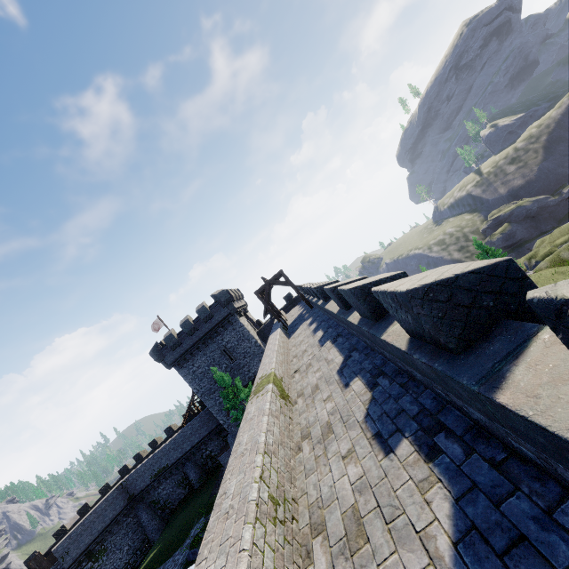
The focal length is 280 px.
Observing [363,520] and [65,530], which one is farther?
[65,530]

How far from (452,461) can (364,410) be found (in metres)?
2.40

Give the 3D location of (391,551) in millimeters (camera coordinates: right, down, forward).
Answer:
(1185, 2955, 3146)

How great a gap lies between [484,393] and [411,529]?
1.88 meters

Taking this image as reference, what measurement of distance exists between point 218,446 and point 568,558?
4229cm

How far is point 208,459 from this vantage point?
3800 cm

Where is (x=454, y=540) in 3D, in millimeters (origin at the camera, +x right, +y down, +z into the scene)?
(1680, 2530, 2807)

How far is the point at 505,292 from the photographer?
10.9 ft

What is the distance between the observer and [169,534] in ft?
101

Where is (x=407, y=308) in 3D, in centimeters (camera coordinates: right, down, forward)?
(157, 30, 363)

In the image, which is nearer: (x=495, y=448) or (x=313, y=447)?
(x=495, y=448)

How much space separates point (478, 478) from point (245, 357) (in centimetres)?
3279

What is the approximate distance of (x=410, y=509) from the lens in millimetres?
3371

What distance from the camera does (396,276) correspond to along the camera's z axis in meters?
6.31

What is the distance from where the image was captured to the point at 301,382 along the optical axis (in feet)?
33.4

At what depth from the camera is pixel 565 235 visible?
44.7m

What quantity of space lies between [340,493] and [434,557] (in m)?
1.76

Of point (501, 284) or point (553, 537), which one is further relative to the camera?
point (501, 284)

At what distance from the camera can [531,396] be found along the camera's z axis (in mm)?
2252

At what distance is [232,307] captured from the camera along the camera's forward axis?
3422 cm

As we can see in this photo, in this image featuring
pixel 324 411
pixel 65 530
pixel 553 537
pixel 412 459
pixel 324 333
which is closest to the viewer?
pixel 553 537

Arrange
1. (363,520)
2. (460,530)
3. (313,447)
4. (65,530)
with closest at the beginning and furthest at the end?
(460,530), (363,520), (313,447), (65,530)

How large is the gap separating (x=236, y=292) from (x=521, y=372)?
38.4 meters
